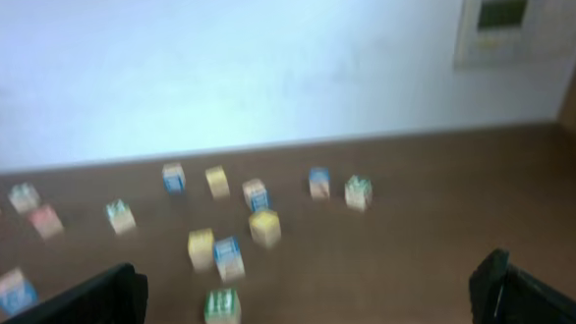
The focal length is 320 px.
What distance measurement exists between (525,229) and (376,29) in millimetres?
396

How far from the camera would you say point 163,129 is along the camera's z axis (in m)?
0.667

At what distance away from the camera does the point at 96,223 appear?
0.521 metres

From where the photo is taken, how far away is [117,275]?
0.081 m

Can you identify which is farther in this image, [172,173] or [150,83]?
[150,83]

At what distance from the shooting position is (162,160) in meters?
0.686

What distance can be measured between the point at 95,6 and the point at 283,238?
501 mm

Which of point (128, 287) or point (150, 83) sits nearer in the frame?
point (128, 287)

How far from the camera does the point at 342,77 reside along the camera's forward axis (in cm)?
61.6

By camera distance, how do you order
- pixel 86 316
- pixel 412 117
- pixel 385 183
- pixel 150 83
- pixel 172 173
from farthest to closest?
1. pixel 412 117
2. pixel 150 83
3. pixel 172 173
4. pixel 385 183
5. pixel 86 316

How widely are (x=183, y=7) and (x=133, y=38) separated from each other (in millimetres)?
110

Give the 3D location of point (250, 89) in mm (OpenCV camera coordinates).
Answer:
(-73, -141, 627)

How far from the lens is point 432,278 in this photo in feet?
1.192

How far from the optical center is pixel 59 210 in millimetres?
564

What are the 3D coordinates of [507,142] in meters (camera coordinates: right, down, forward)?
(0.427, -0.037, 0.607)

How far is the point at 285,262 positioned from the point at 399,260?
0.469ft

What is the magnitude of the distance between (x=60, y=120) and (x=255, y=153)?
0.400 metres

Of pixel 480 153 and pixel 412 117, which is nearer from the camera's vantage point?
pixel 480 153

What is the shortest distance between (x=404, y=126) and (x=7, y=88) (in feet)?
2.587

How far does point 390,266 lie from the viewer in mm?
385

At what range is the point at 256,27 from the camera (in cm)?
56.9

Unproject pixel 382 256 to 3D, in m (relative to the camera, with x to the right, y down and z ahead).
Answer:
(0.121, 0.120, 0.400)

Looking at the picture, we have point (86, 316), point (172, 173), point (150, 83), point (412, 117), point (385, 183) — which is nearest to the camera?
point (86, 316)
